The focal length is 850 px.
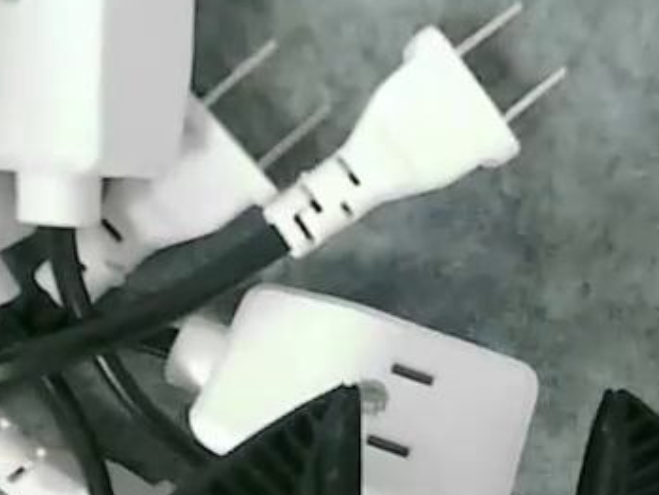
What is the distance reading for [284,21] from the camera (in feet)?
0.474

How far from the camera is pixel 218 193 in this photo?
0.447ft

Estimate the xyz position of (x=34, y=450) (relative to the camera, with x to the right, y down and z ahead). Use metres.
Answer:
(-0.049, 0.034, 0.148)

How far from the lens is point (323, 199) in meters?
0.136

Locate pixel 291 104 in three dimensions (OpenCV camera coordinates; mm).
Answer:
(-6, -24, 147)

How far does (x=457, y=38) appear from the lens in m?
0.143

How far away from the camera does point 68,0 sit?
119 mm

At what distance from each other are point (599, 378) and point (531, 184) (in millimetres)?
39

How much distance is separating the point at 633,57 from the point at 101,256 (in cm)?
9.4

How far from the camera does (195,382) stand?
14.0cm

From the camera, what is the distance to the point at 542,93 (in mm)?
144

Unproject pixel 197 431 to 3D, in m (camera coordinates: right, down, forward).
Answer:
(-0.020, 0.028, 0.133)

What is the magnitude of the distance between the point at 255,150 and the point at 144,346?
1.54 inches

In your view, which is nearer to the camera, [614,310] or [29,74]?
[29,74]

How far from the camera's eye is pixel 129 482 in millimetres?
159

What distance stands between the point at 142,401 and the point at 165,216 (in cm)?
3.4

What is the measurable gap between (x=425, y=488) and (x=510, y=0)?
0.265ft

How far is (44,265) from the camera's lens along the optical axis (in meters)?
0.144

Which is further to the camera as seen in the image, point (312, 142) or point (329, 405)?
point (312, 142)
